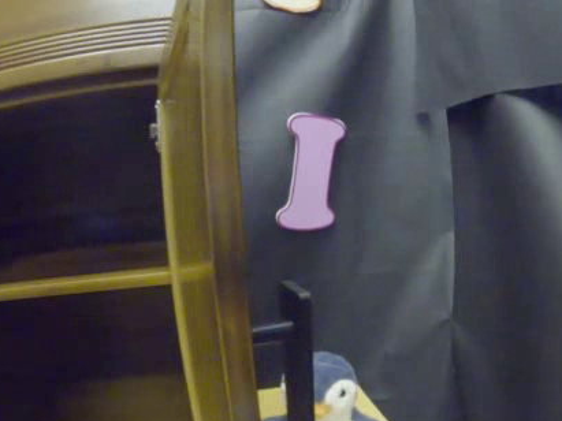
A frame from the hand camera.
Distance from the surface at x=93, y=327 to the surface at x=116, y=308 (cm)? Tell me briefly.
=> Approximately 6.9 cm.
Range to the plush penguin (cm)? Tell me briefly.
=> Estimated at 56.6 cm.
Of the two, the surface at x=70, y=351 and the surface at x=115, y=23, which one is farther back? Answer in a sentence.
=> My answer is the surface at x=70, y=351.
